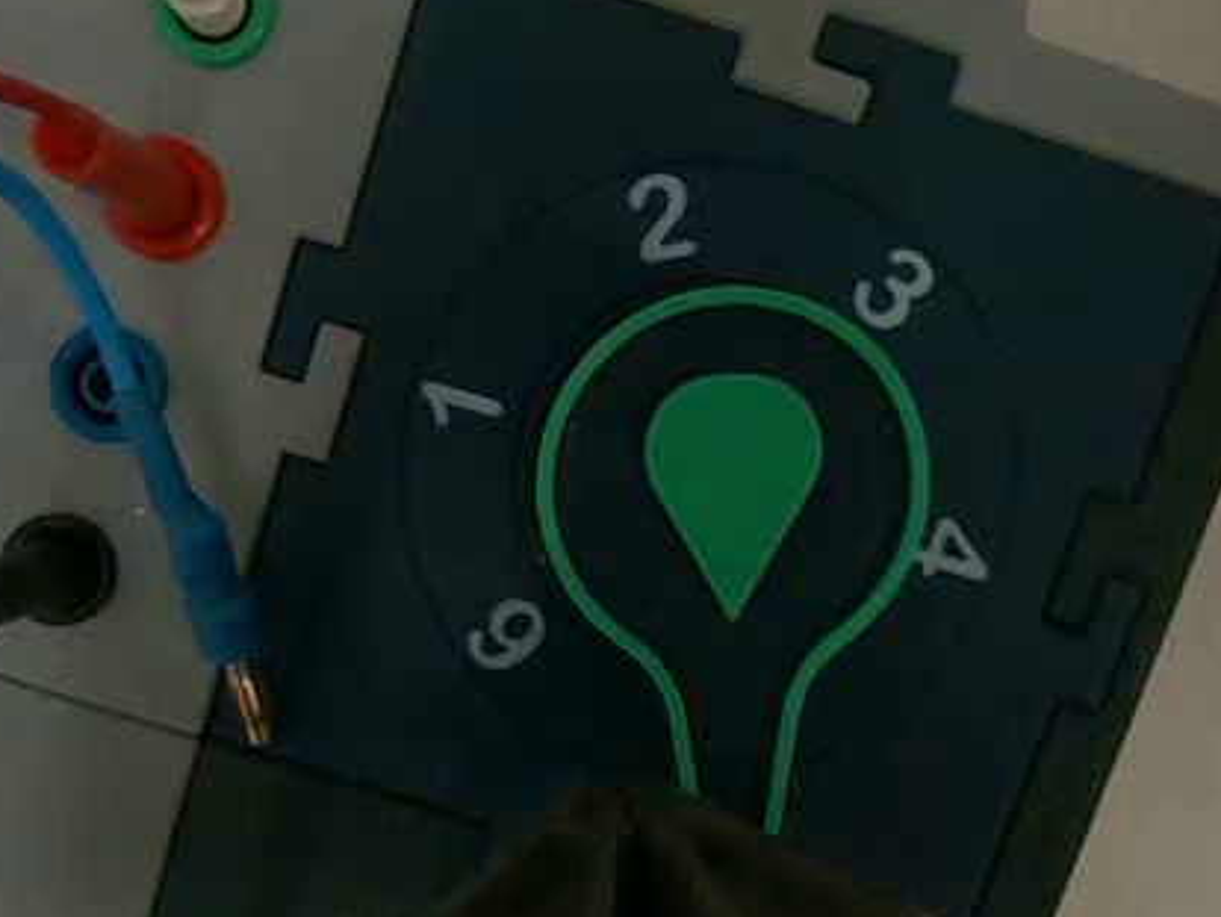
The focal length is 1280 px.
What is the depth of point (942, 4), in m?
0.146
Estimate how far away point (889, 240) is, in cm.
14.9
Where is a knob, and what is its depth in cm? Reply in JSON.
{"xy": [732, 496], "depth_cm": 13.4}
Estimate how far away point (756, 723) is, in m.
0.153
